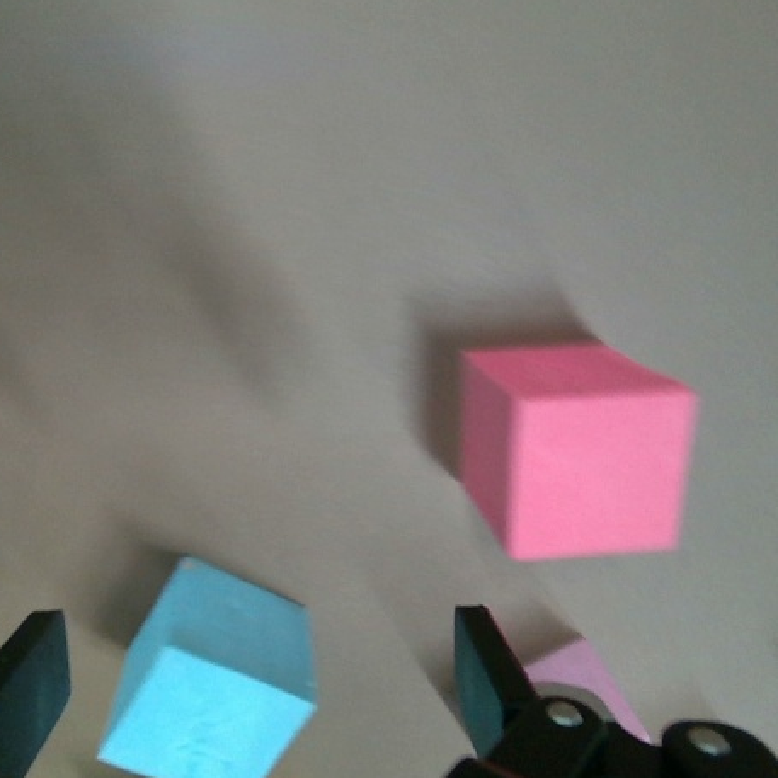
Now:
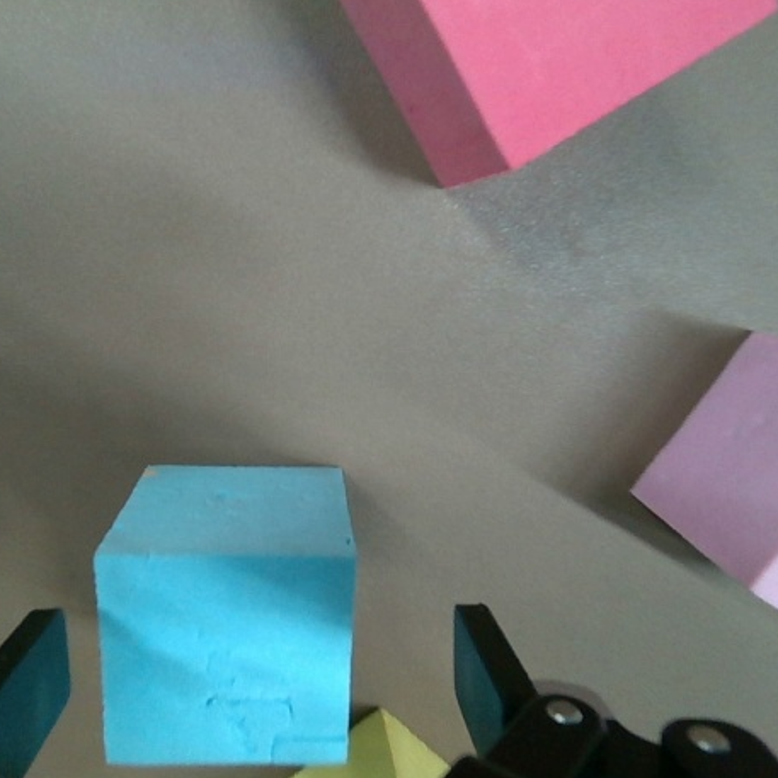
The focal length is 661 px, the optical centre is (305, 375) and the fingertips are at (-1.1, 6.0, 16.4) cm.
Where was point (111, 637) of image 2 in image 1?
[136, 683]
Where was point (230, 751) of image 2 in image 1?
out of view
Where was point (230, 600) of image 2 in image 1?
[225, 696]
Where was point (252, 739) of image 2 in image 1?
[194, 777]
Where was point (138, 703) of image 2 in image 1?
[139, 730]
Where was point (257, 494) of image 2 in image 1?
[254, 616]
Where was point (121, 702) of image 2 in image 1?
[128, 727]
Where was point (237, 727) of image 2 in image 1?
[186, 768]
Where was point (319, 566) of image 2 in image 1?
[289, 698]
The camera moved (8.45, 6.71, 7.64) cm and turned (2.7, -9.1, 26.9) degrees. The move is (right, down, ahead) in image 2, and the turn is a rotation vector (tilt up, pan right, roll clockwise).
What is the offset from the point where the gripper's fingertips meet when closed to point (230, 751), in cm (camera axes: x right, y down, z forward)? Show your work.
Match in image 1: out of view, so can't triangulate
Depth by eye: about 16.4 cm
Right of the camera = (x - centre x) * depth / focal length = (230 - 305) * 16.4 / 661 = -1.9 cm
Down from the camera = (y - centre y) * depth / focal length = (751 - 375) * 16.4 / 661 = 9.3 cm
From the fingertips = (right, down, depth) - fingertips = (-1.9, 9.3, 16.4) - (-1.1, 6.0, 16.4) = (-0.8, 3.3, 0.0) cm
Between the fingers? no
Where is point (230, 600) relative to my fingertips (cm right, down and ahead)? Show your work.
Match in image 1: (225, 696)
Lens distortion: small
Corrected for the turn = (225, 696) rotated by (-2.7, 9.1, -26.9) degrees = (493, 715)
Parallax in x = 493 - 230 = 263 px
Pixels from centre = 493 - 305 = 188 px
Depth = (focal length * move right - pixels from centre * move ahead) / parallax = (661 * 8.45 - 188 * 7.64) / 263 = (5585.45 - 1436.32) / 263 = 4149.13 / 263 = 15.8 cm
Right of the camera = (x - centre x) * depth / focal length = (230 - 305) * 15.8 / 661 = -1.8 cm
Down from the camera = (y - centre y) * depth / focal length = (600 - 375) * 15.8 / 661 = 5.4 cm
From the fingertips = (right, down, depth) - fingertips = (-1.8, 5.4, 15.8) - (-1.1, 6.0, 16.4) = (-0.7, -0.6, -0.6) cm
Between the fingers? yes
